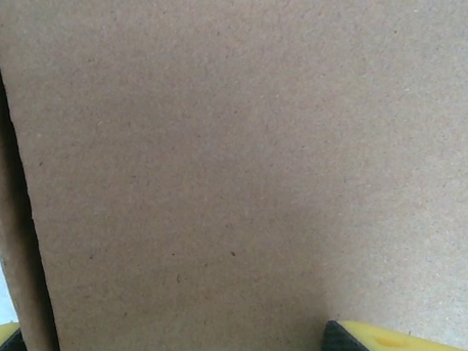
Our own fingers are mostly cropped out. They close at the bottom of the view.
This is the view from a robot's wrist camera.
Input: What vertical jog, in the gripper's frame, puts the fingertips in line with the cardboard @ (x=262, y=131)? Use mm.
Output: Up 47 millimeters
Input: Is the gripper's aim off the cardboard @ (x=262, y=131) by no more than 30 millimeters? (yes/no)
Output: No
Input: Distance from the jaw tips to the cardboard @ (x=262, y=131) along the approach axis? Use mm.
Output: ~13 millimeters
